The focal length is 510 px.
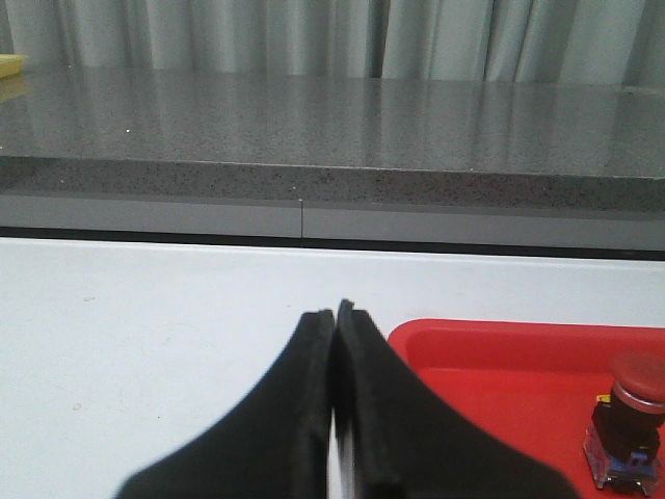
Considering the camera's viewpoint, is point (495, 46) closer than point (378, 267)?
No

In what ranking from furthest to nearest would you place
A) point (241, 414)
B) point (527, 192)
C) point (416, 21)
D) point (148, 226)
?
point (416, 21) → point (148, 226) → point (527, 192) → point (241, 414)

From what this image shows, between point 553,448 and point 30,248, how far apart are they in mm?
528

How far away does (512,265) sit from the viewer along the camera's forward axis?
0.542 m

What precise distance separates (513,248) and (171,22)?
0.886m

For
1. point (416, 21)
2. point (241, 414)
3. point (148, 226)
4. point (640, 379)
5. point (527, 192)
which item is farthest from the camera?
point (416, 21)

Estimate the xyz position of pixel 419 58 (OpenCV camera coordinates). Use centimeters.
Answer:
(18.7, -36.4, 111.0)

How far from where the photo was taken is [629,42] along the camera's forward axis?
1055mm

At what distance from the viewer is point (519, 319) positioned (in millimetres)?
454

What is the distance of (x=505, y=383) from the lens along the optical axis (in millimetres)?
376

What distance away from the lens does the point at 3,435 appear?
324mm

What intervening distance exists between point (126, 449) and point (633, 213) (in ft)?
1.686

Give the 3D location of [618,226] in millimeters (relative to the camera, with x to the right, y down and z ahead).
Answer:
(306, 0, 552)

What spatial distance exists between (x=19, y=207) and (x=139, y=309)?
228 mm

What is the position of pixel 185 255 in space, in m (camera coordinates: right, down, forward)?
(-0.158, 0.031, 0.546)

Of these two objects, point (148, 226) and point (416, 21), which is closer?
point (148, 226)

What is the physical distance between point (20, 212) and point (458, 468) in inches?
24.65

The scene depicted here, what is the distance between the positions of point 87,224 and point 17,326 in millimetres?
171

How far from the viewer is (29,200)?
560mm

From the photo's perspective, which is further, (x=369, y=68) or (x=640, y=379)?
(x=369, y=68)

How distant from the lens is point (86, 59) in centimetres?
111.6

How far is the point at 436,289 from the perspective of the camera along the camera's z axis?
497 millimetres

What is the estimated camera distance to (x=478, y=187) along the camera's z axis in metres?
0.528
